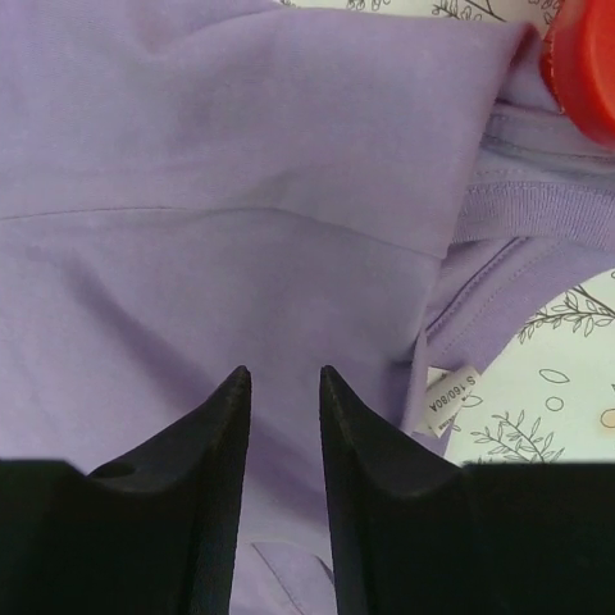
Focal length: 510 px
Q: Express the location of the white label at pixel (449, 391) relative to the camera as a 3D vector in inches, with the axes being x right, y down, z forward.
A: [2.2, 1.1, 7.0]
